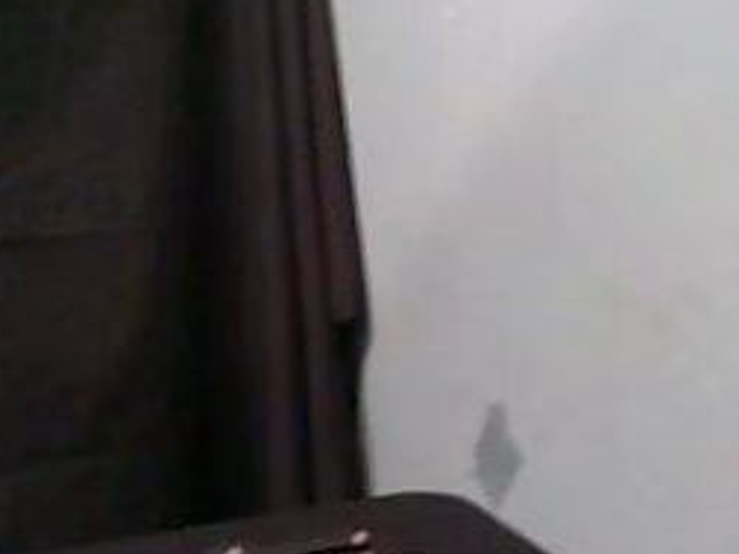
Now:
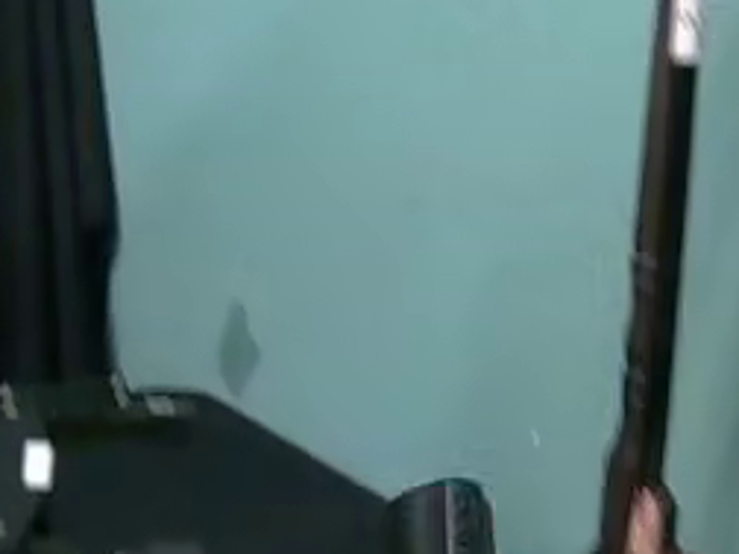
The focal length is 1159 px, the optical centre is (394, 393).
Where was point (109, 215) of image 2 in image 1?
[361, 304]
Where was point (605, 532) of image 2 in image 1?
out of view
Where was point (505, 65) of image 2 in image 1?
out of view
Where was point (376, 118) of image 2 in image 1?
[651, 200]
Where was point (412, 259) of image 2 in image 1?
[696, 360]
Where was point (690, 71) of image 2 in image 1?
out of view
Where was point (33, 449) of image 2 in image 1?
out of view
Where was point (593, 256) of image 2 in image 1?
out of view
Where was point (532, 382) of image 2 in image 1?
out of view
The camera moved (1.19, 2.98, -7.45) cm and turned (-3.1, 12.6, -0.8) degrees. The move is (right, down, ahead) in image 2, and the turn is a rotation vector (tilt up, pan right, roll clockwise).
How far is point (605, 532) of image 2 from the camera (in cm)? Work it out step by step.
Same point in image 1: out of view, so can't triangulate
Depth ~ 39.9 cm
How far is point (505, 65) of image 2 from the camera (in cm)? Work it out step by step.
Same point in image 1: out of view, so can't triangulate
Depth ~ 57.1 cm
